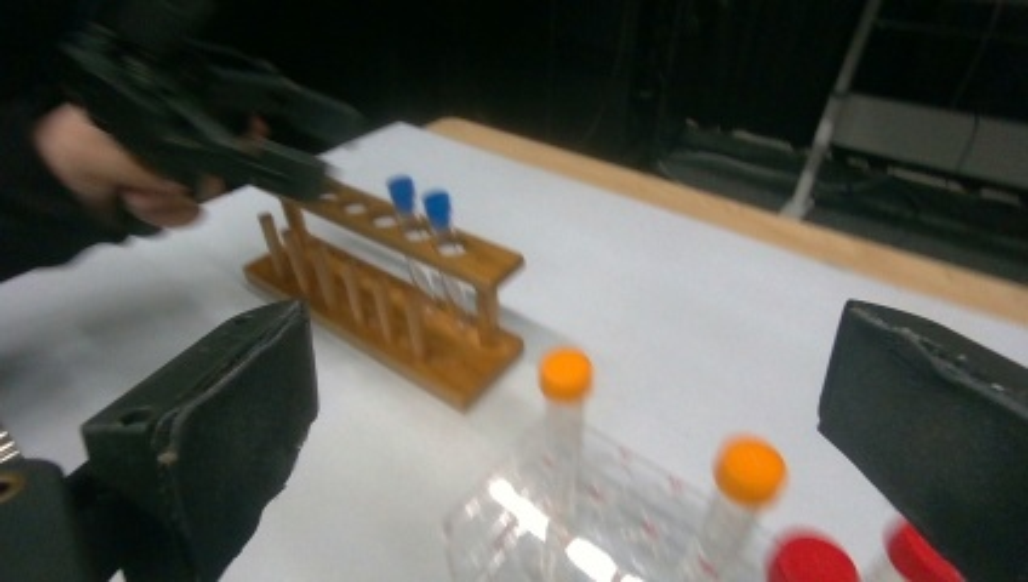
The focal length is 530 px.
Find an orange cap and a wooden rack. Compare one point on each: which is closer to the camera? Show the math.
Orange cap: pixel (750, 464), depth: about 17.1 cm
Wooden rack: pixel (447, 345), depth: about 36.6 cm
Compare the depths: 17.1 < 36.6
Closer to the camera: orange cap
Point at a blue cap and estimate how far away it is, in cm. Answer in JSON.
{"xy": [406, 207], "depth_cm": 33.4}
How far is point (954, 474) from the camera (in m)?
0.07
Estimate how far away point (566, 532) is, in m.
0.21
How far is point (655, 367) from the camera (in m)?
0.37
